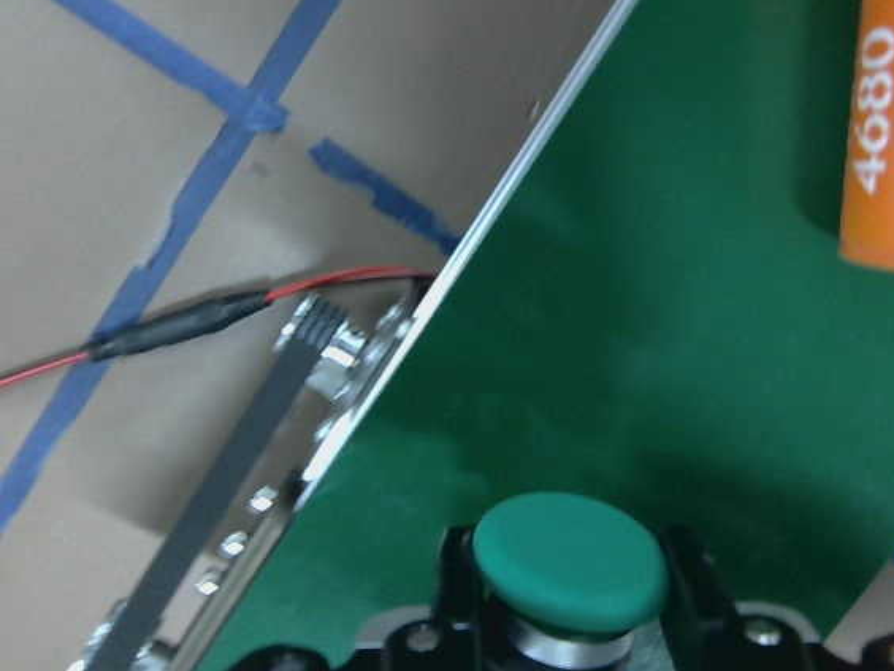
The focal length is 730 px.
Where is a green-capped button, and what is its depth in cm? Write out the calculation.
Location: (561, 557)
Edges: (474, 536), (666, 588)
Size in the image = sqrt((666 - 474)^2 + (588 - 536)^2) = 199 px
Physical size: about 3.7 cm
Distance = focal length * physical size / size in the image = 730 * 3.7 / 199 = 13.6 cm
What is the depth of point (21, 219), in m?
0.232
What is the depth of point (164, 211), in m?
0.236
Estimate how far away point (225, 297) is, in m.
0.241
